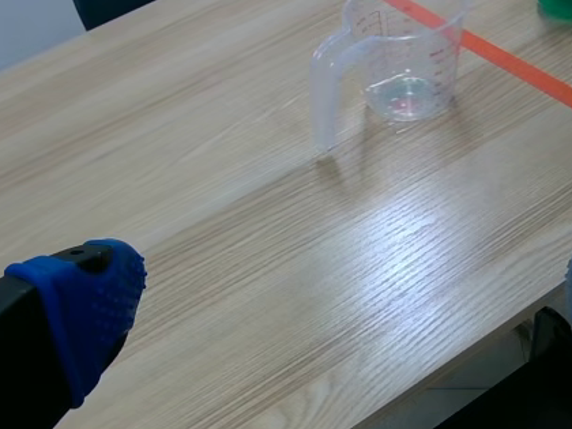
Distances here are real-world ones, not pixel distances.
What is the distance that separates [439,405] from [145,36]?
804 mm

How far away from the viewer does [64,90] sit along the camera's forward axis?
593 millimetres

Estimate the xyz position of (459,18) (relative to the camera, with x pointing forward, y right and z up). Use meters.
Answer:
(0.375, 0.122, 0.137)

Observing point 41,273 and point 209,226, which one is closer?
point 41,273

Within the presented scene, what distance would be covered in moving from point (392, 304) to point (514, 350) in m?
0.81

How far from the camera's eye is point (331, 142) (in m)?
0.43

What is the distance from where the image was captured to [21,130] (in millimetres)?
559

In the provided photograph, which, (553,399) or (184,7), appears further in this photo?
(184,7)

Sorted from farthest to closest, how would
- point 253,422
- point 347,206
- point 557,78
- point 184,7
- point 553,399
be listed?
point 184,7 > point 553,399 > point 557,78 > point 347,206 > point 253,422

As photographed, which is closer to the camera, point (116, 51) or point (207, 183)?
point (207, 183)

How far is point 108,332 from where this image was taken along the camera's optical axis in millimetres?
98

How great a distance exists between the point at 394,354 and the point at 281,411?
0.242 feet

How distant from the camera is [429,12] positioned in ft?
1.41

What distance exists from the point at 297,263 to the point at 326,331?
5.8 cm

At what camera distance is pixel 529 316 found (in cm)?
31.6

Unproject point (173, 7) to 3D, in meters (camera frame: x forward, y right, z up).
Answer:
(0.670, -0.136, 0.251)

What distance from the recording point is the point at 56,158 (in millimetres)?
513

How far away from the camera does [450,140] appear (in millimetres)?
415

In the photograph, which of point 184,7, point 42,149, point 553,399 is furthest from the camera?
point 184,7

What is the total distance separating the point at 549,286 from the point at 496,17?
0.31 m

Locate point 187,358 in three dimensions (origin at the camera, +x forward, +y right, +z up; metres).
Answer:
(0.339, -0.063, -0.092)

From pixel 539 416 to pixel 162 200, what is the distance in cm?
39.2

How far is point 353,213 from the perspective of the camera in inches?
15.28
